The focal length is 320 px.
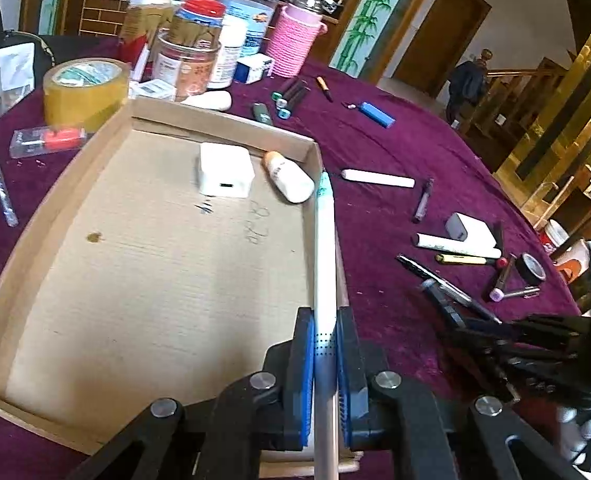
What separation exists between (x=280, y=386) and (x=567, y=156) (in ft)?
8.03

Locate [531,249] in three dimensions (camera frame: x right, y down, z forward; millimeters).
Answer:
(428, 21, 476)

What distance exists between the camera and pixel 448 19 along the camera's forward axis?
3678mm

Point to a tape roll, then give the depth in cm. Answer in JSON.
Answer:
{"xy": [85, 90], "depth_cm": 25.0}

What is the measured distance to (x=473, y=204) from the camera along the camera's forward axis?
500 millimetres

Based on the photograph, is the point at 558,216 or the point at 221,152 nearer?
the point at 221,152

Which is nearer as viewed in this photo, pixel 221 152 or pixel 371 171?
pixel 221 152

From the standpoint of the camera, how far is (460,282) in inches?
13.01

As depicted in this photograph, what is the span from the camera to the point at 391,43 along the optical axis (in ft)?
3.94

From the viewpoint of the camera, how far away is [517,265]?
405 mm

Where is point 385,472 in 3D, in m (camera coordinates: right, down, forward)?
(0.055, 0.153, 0.166)

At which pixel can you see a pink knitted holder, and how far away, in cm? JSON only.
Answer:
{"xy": [293, 40], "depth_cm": 51.2}

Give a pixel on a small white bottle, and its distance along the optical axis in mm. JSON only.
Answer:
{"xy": [289, 177], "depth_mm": 291}

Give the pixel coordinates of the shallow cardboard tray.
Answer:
(38, 245)

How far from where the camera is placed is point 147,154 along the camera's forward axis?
0.938 ft

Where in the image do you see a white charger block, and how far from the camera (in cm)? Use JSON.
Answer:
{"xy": [226, 176], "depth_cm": 26.8}

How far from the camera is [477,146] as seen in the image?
2840mm

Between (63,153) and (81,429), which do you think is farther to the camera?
(63,153)

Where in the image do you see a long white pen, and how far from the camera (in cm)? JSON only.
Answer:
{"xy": [325, 245], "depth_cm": 12.8}

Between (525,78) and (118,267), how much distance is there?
14.230 ft

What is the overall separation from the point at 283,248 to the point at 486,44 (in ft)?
18.45

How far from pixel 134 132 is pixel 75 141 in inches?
2.63

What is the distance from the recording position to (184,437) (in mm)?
64
